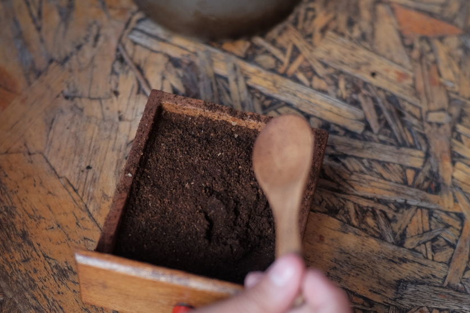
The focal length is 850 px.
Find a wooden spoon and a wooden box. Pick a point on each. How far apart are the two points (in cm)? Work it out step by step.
Wooden spoon: at (284, 174), depth ≈ 37.8 cm
Wooden box: at (155, 278), depth ≈ 36.5 cm
Difference in the image plane ≈ 7.2 cm
Depth difference = 37.8 - 36.5 = 1.3 cm
Distance = sqrt(difference in the image plane^2 + depth difference^2) = sqrt(7.2^2 + 1.3^2) = 7.3 cm
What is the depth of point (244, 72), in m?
0.48
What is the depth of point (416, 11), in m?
0.51
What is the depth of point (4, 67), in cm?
47.5
